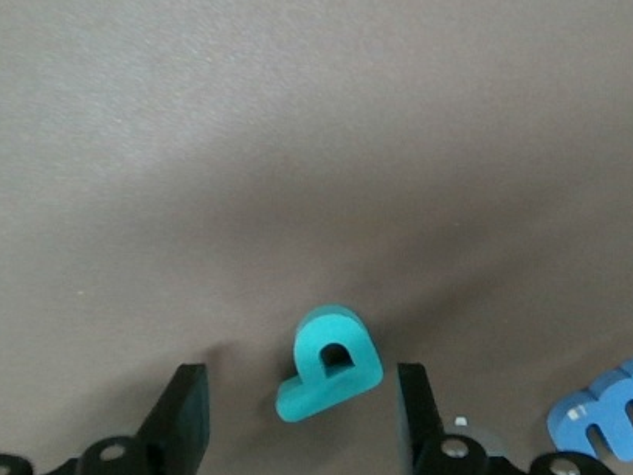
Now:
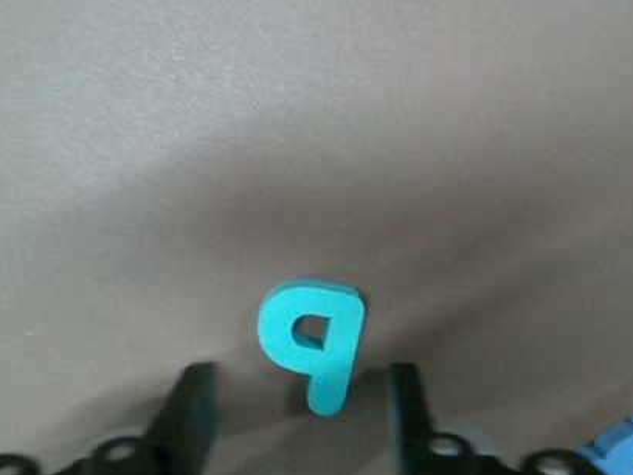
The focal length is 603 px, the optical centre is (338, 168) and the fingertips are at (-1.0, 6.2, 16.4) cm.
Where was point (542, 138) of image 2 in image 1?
[541, 116]
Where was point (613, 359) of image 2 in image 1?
[606, 314]
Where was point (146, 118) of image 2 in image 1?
[184, 97]
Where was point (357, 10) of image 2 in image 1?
out of view
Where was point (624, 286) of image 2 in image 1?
[617, 252]
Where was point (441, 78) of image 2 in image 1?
[450, 60]
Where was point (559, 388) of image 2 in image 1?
[556, 342]
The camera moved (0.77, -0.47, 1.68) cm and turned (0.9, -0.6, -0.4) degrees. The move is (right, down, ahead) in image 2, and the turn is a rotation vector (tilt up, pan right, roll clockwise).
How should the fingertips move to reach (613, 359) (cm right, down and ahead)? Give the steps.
Match in image 1: (606, 314)
Lens distortion: small
With the camera's turn undone = (606, 314) rotated by (-0.9, 0.6, 0.4) degrees = (614, 327)
Parallax in y = 327 - 359 = -32 px
Pixels from centre = 327 - 168 = 159 px
Depth = (focal length × move down - pixels from centre × move ahead) / parallax = (603 × (-0.47) - 159 × 1.68) / (-32) = (-283.41 - 267.12) / (-32) = -550.53 / (-32) = 17.2 cm
Right of the camera = (x - centre x) × depth / focal length = (613 - 338) × 17.2 / 603 = 7.8 cm
Down from the camera = (y - centre y) × depth / focal length = (359 - 168) × 17.2 / 603 = 5.4 cm
From the fingertips = (right, down, depth) - fingertips = (7.8, 5.4, 17.2) - (-1.0, 6.2, 16.4) = (8.8, -0.8, 0.8) cm
Is that point where the fingertips would close? no
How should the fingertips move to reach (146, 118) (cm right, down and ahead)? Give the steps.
Match in image 1: (184, 97)
Lens distortion: small
With the camera's turn undone = (184, 97) rotated by (-0.9, 0.6, 0.4) degrees = (191, 106)
Parallax in x = 191 - 146 = 45 px
Pixels from centre = 191 - 338 = -147 px
Depth = (focal length × move right - pixels from centre × move ahead) / parallax = (603 × 0.77 - (-147) × 1.68) / 45 = (464.31 - (-246.96)) / 45 = 711.27 / 45 = 15.8 cm
Right of the camera = (x - centre x) × depth / focal length = (146 - 338) × 15.8 / 603 = -5.0 cm
Down from the camera = (y - centre y) × depth / focal length = (118 - 168) × 15.8 / 603 = -1.3 cm
From the fingertips = (right, down, depth) - fingertips = (-5.0, -1.3, 15.8) - (-1.0, 6.2, 16.4) = (-4.0, -7.5, -0.6) cm
Is that point where the fingertips would close? no
